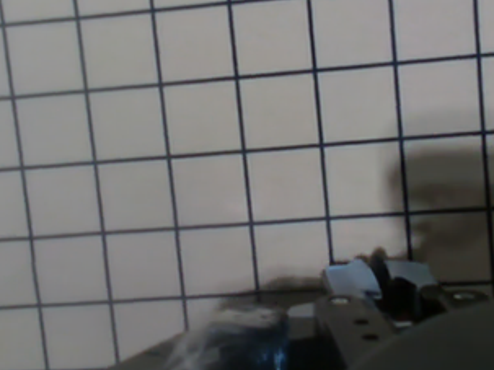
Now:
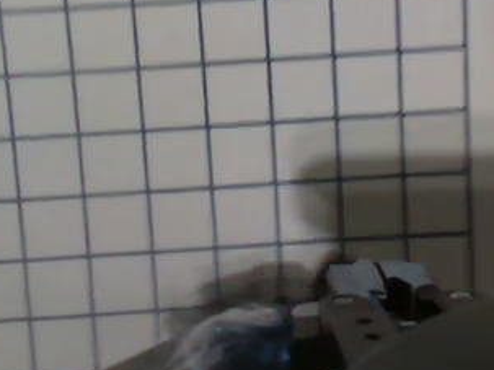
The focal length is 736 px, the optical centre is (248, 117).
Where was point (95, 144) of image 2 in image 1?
[107, 104]
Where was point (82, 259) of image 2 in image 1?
[95, 241]
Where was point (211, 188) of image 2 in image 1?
[244, 157]
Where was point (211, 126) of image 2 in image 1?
[242, 81]
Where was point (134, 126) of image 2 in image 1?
[151, 83]
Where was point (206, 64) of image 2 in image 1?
[235, 6]
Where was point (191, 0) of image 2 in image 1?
out of view
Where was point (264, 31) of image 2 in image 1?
out of view
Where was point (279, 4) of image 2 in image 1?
out of view
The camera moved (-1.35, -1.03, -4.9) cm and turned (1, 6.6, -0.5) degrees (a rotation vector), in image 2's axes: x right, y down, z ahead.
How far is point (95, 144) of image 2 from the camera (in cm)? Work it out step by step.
Match in image 1: (107, 104)
Lens distortion: small
Without the rotation = (107, 104) rotated by (-1, -6.6, 0.5) degrees = (17, 115)
Shift in x = 17 - 95 = -78 px
Pixels from centre = 17 - 248 = -231 px
Depth = (focal length · move right - pixels from centre · move ahead) / shift = (736 · (-1.35) - (-231) · (-4.9)) / (-78) = (-993.6 - 1131.9) / (-78) = -2125.5 / (-78) = 27.2 cm
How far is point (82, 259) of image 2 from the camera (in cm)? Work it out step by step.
Match in image 1: (95, 241)
Lens distortion: small
Without the rotation = (95, 241) rotated by (-1, -6.6, 0.5) degrees = (2, 257)
Shift in x = 2 - 82 = -80 px
Pixels from centre = 2 - 248 = -246 px
Depth = (focal length · move right - pixels from centre · move ahead) / shift = (736 · (-1.35) - (-246) · (-4.9)) / (-80) = (-993.6 - 1205.4) / (-80) = -2199 / (-80) = 27.5 cm
